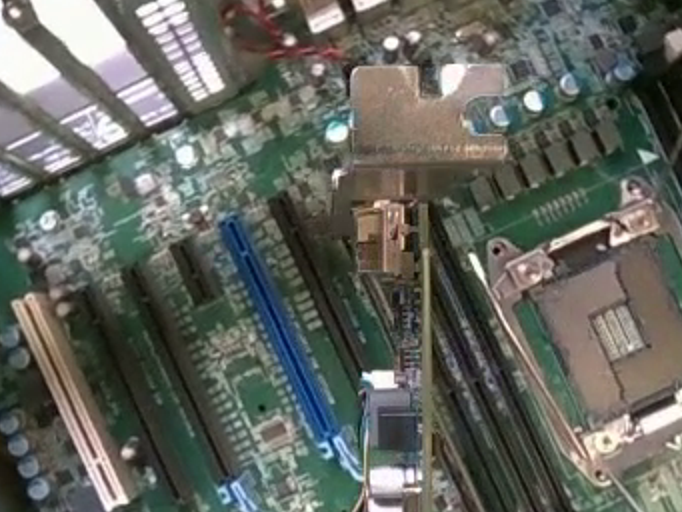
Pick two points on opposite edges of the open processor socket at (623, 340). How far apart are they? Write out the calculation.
Actual size ≈ 8.4 cm
Endpoints: (572, 232), (669, 438)
Apparent size = √((669 - 572)² + (438 - 232)²) = 228 px
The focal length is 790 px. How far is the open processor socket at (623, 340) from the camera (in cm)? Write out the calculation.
Distance = focal length × actual size / apparent size = 790 × 8.4 / 228 = 29.1 cm
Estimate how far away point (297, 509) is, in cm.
30.1
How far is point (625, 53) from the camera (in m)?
0.295
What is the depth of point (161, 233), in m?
0.302
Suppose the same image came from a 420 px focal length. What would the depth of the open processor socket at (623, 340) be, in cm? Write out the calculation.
Distance = focal length × actual size / apparent size = 420 × 8.4 / 228 = 15.5 cm
